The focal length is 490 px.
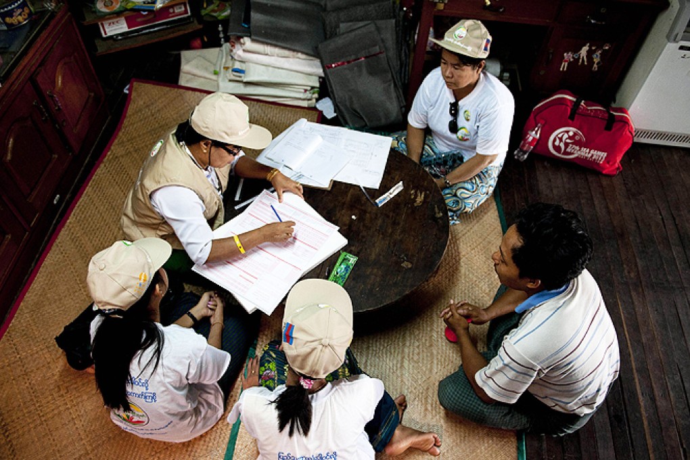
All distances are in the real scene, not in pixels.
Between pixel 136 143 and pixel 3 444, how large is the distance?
1.60 metres

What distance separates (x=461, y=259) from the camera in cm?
236

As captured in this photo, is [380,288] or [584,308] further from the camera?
[380,288]

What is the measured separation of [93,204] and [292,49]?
139cm

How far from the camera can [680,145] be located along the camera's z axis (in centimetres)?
291

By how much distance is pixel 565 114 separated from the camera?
264 centimetres

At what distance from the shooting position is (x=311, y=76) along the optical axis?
2924 mm

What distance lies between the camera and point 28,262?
2.33m

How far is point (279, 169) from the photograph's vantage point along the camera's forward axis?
6.35ft

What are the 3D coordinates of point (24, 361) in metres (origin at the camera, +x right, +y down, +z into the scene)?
(-1.28, 0.53, 1.97)

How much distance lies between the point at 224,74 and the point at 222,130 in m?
1.58

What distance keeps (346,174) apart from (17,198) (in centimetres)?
152

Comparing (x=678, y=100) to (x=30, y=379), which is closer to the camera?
(x=30, y=379)

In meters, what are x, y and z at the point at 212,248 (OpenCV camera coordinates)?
(-0.45, 0.06, 1.67)

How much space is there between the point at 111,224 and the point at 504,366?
192 cm

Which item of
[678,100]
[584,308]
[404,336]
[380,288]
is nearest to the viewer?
[584,308]

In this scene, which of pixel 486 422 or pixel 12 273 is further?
pixel 12 273

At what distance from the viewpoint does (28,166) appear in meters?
2.31

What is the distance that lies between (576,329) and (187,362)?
1.13 m

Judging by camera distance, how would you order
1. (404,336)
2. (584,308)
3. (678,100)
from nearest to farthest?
1. (584,308)
2. (404,336)
3. (678,100)

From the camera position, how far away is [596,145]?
267 centimetres

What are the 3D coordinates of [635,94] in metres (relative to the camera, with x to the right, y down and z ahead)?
(1.59, -0.74, 2.69)

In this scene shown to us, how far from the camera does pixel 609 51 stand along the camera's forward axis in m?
2.68
